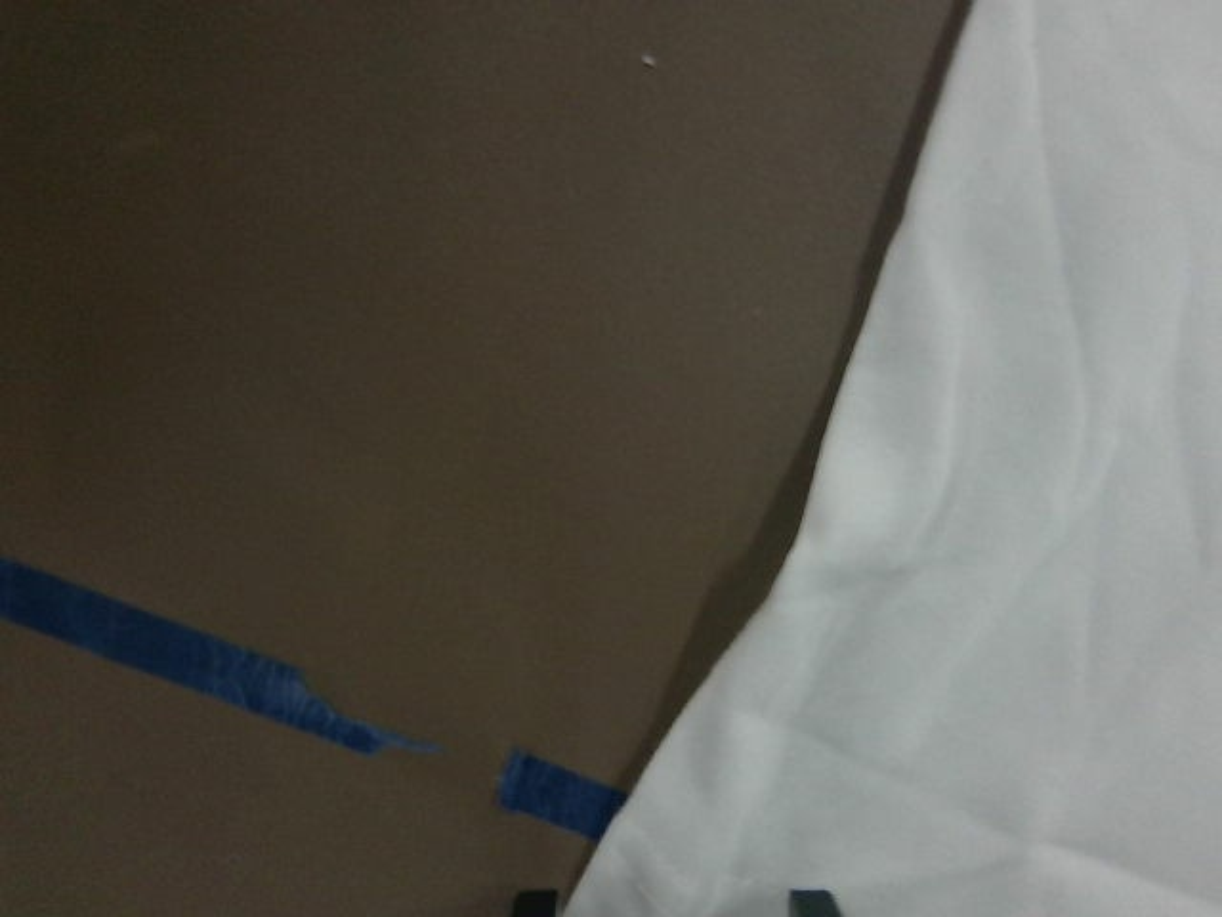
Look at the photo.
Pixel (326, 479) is 0 mm above the tabletop.
